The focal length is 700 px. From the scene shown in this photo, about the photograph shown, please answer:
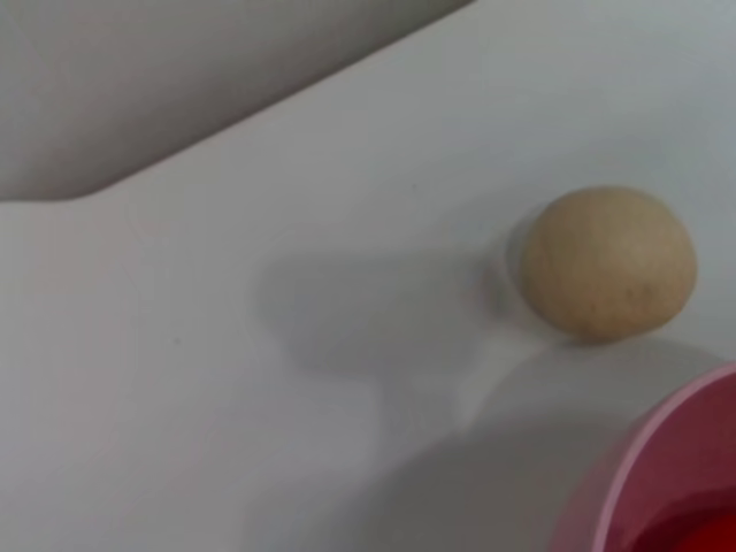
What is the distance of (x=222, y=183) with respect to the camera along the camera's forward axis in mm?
317

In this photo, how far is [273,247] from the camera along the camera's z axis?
0.301m

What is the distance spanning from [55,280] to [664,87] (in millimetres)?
282

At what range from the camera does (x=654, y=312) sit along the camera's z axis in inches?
9.89

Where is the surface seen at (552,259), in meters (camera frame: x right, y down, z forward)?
(0.071, -0.007, 0.258)

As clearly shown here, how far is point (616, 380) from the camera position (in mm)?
266

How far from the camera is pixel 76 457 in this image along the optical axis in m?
0.270

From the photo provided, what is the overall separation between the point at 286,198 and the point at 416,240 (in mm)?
62

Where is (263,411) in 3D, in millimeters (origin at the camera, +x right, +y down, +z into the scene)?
(-37, 51, 272)

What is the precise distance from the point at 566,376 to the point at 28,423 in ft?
0.687

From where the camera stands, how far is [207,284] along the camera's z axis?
296 millimetres

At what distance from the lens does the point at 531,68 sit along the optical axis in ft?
1.086

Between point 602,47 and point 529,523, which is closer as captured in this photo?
point 529,523

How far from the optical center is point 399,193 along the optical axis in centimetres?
30.8

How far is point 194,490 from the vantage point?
0.261 metres

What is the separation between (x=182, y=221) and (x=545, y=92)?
0.175 m

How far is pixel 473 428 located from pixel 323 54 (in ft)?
0.684

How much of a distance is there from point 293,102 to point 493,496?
197 mm

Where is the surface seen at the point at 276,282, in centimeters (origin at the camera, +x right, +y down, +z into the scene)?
(-3.5, 0.1, 29.4)

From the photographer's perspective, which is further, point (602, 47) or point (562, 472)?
point (602, 47)
